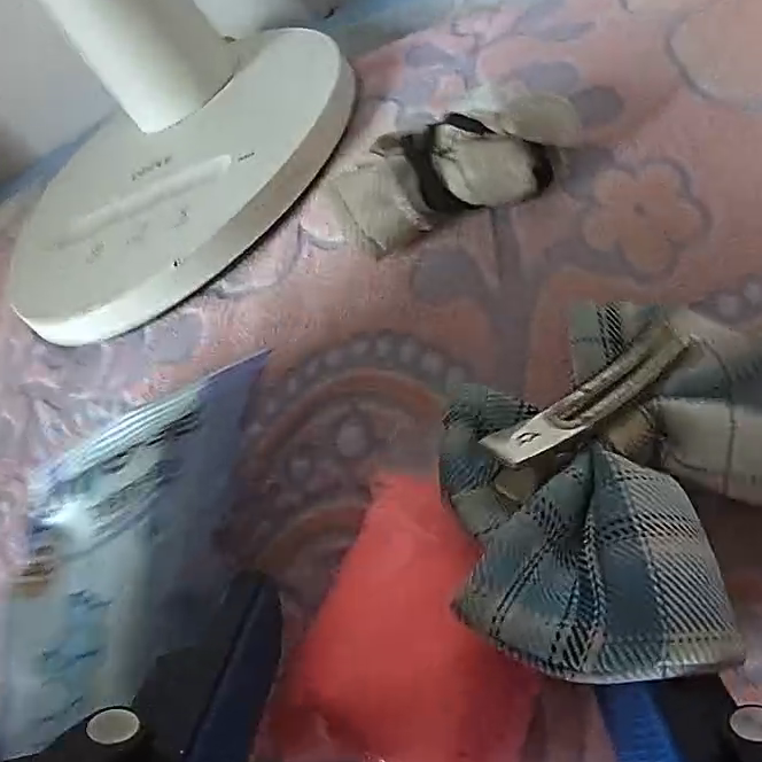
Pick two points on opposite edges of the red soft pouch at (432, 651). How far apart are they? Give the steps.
Actual size ≈ 3.7 cm
Opposite edges: (312, 621), (540, 679)
Apparent size = √((540 - 312)² + (679 - 621)²) = 235 px
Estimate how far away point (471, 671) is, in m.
0.097
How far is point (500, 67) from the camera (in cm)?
19.9
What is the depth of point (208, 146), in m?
0.228
